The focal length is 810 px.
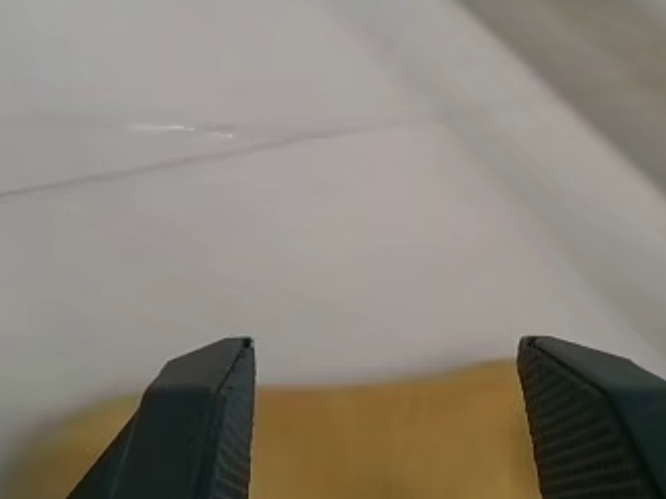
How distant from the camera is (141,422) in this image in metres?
0.073

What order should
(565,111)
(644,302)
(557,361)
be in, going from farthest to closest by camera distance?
(565,111) → (644,302) → (557,361)

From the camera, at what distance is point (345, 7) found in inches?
14.15

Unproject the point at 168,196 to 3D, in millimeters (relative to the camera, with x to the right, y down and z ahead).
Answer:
(-45, -14, 218)

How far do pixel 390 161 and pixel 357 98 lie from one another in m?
0.037

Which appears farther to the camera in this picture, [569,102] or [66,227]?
[569,102]

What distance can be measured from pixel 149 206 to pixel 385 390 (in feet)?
0.259

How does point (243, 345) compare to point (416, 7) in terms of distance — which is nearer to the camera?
point (243, 345)

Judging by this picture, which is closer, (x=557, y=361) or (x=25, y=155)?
(x=557, y=361)

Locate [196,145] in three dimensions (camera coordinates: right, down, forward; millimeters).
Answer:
(-41, -31, 241)

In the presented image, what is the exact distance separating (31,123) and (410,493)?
0.463 feet

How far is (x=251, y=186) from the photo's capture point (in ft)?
0.776

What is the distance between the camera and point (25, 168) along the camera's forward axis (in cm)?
20.5

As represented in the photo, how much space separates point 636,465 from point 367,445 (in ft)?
0.372

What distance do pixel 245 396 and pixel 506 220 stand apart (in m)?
0.203

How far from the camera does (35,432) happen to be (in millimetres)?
150

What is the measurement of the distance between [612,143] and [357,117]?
13.8 centimetres

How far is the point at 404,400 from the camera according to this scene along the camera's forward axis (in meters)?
0.192

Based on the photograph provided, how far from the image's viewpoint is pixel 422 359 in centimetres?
20.8

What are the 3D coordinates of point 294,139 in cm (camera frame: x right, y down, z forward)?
(-1.3, -3.6, 26.4)

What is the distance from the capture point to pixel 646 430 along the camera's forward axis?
0.234 ft

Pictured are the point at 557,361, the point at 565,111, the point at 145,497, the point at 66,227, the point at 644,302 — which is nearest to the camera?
the point at 145,497

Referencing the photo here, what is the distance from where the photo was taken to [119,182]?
215 millimetres
